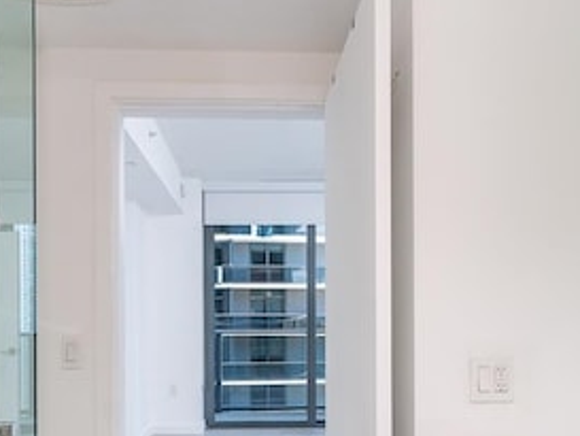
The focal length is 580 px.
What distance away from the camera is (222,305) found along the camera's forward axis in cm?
613

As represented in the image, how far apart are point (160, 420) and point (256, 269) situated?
1.86 meters

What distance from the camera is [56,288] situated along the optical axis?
2153 mm

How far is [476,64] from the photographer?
1601 millimetres

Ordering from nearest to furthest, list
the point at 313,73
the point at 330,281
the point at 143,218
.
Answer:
the point at 330,281 → the point at 313,73 → the point at 143,218

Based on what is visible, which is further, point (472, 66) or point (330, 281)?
point (330, 281)

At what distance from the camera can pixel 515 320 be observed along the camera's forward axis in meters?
1.50

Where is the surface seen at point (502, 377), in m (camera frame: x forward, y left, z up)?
(1.46, -0.54, -0.41)

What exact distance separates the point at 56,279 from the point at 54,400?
17.9 inches

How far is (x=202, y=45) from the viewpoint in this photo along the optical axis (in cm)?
232

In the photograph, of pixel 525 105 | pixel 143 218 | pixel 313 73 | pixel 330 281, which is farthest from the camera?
pixel 143 218

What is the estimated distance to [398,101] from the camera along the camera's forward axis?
173 centimetres

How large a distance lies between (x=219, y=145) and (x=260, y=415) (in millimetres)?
2938

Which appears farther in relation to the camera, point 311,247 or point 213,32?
point 311,247

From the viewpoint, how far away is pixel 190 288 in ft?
19.6

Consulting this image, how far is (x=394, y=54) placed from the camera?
182cm

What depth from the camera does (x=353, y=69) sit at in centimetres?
163

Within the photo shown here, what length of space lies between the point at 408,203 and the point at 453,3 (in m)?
0.52

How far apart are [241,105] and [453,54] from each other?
97 cm

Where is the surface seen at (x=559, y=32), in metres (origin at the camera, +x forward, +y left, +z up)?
(1.64, -0.71, 0.47)

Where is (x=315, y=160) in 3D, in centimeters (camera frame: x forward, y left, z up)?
(505, -21, 45)

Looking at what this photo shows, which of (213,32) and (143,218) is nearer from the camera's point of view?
(213,32)

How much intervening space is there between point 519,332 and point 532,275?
153mm
